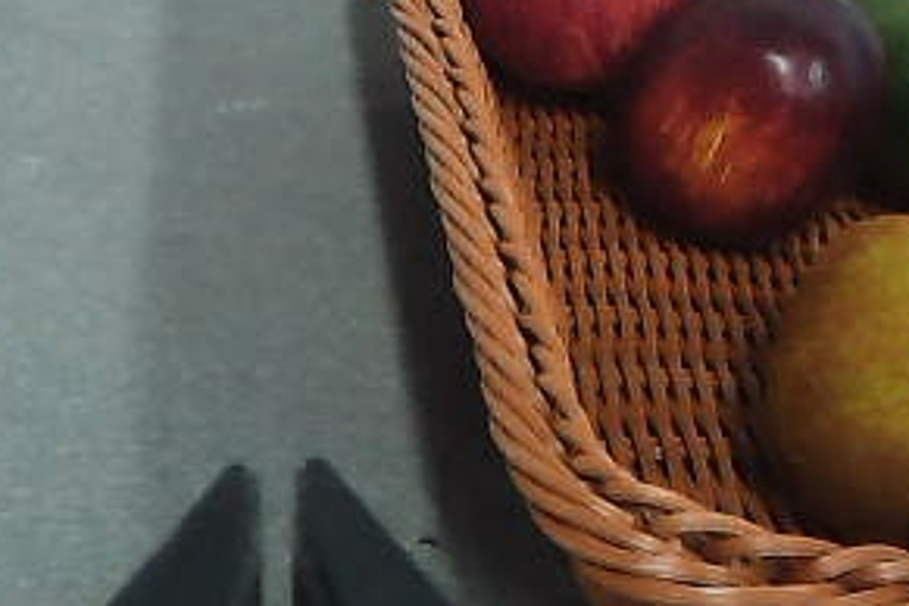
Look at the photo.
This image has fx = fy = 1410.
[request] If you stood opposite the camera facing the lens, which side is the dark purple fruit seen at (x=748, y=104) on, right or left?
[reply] left
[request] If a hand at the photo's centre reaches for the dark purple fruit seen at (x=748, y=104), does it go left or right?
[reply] right
